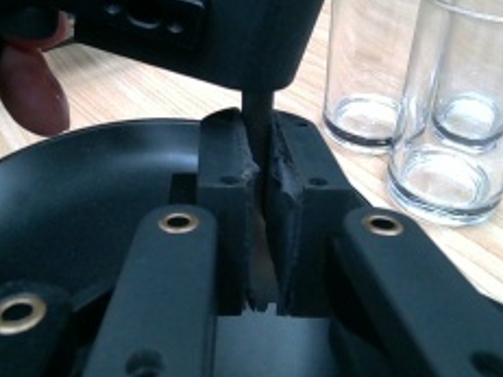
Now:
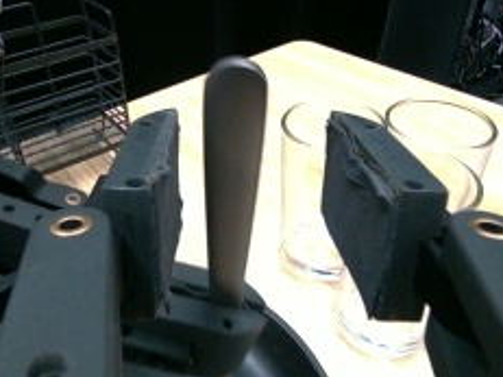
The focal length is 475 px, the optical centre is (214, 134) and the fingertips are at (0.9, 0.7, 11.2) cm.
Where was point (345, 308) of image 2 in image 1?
[397, 173]
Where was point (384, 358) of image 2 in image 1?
[443, 225]
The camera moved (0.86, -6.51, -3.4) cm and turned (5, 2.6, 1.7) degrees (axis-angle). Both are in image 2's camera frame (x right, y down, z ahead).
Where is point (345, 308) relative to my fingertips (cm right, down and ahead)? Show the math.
In image 1: (397, 173)
Lens distortion: small
With the camera's turn undone = (397, 173) rotated by (-5, -2.6, -1.7) degrees = (376, 209)
Parallax in y = 209 - 308 = -99 px
Pixels from centre = 209 - 134 = 75 px
Depth = (focal length × move down - pixels from centre × move ahead) / parallax = (475 × (-6.51) - 75 × (-3.4)) / (-99) = (-3092.25 - (-255)) / (-99) = -2837.25 / (-99) = 28.7 cm
Right of the camera = (x - centre x) × depth / focal length = (345 - 214) × 28.7 / 475 = 7.9 cm
Down from the camera = (y - centre y) × depth / focal length = (308 - 134) × 28.7 / 475 = 10.5 cm
From the fingertips = (right, down, depth) - fingertips = (7.9, 10.5, 28.7) - (0.9, 0.7, 11.2) = (7.0, 9.8, 17.5) cm
Between the fingers? no
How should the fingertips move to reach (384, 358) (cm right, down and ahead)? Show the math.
In image 1: (443, 225)
Lens distortion: small
With the camera's turn undone = (443, 225) rotated by (-5, -2.6, -1.7) degrees = (424, 260)
Parallax in y = 260 - 358 = -98 px
Pixels from centre = 260 - 134 = 126 px
Depth = (focal length × move down - pixels from centre × move ahead) / parallax = (475 × (-6.51) - 126 × (-3.4)) / (-98) = (-3092.25 - (-428.4)) / (-98) = -2663.85 / (-98) = 27.2 cm
Right of the camera ≈ 9.8 cm
Down from the camera ≈ 12.9 cm
From the fingertips = (right, down, depth) - fingertips = (9.8, 12.9, 27.2) - (0.9, 0.7, 11.2) = (8.9, 12.2, 16.0) cm
Between the fingers? no
